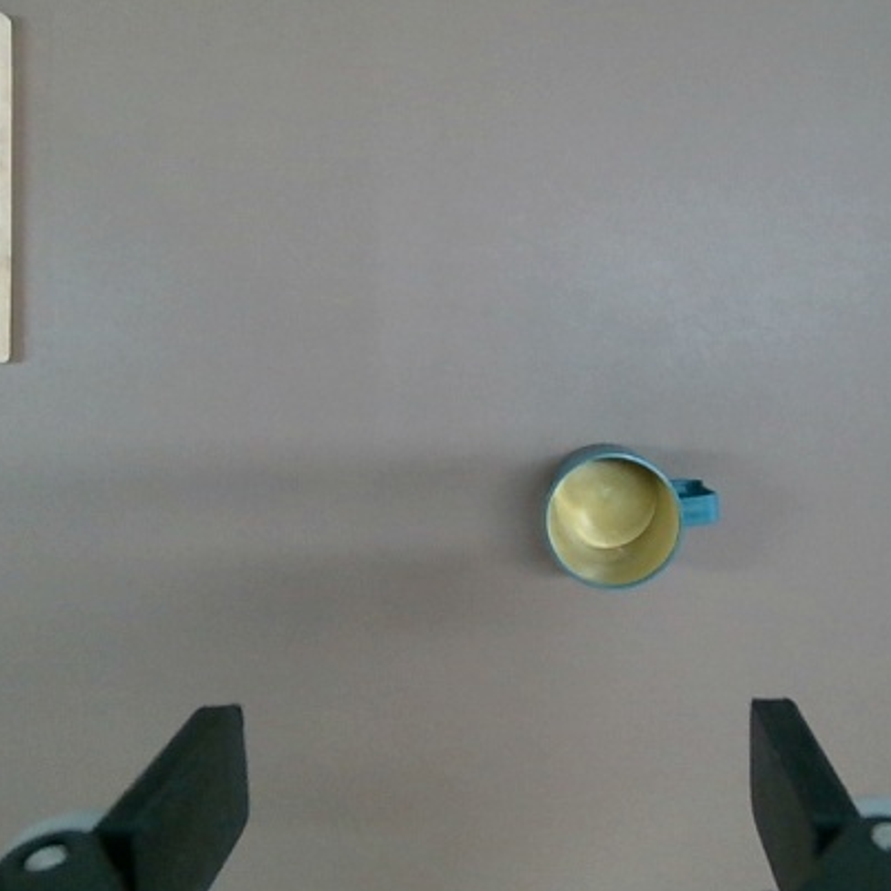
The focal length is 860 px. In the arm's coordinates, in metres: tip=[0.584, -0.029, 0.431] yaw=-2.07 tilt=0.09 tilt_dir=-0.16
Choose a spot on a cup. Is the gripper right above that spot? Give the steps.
Cup: at (617, 514)
Where the gripper would land: (554, 473)
Error right in the image ~ 0.044 m
Error up in the image ~ -0.029 m
Image right, in the arm's axes = (cos(yaw), sin(yaw)) = (cos(-2.07), sin(-2.07)) = (-0.479, -0.878)
Image up, in the arm's axes = (-sin(yaw), cos(yaw)) = (0.878, -0.479)
Move = error right * image right + error up * image up = 0.044 * (-0.479, -0.878) + (-0.029) * (0.878, -0.479) = (-0.047, -0.025) m
Target = tip + move = (0.584, -0.029) + (-0.047, -0.025) = (0.537, -0.054) m
Distance to move = sqrt((-0.047)**2 + (-0.025)**2) = 0.053 m
Lined up (within 0.02 m)? 0.053 >= 0.02, so no
